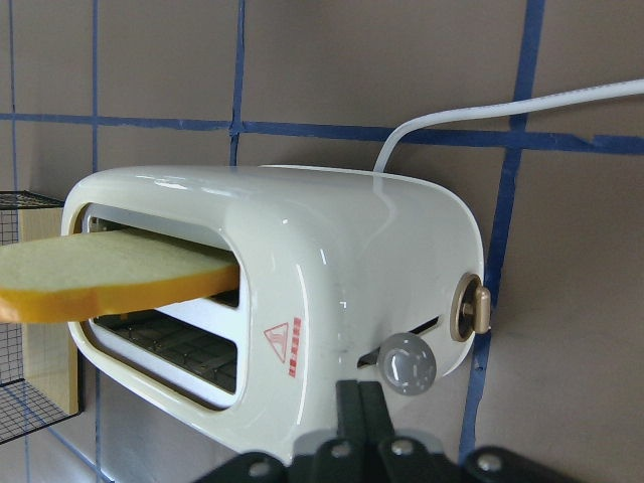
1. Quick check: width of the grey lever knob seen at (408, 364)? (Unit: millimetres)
23 millimetres
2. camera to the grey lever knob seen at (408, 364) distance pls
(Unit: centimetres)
17.6 centimetres
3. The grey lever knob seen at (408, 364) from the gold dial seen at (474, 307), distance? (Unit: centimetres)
9.7 centimetres
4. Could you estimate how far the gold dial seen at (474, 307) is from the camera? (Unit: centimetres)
25.8 centimetres
